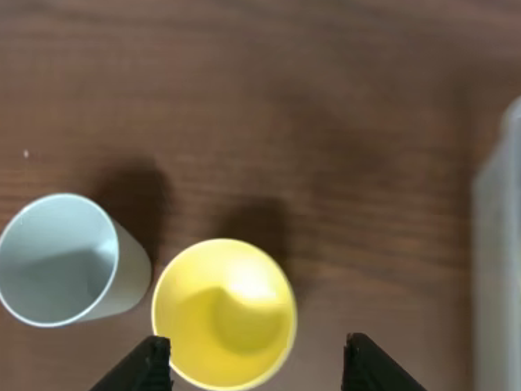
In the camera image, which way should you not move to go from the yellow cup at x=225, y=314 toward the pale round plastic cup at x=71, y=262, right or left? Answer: Right
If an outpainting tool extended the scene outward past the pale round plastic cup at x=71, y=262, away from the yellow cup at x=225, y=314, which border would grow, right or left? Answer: Left
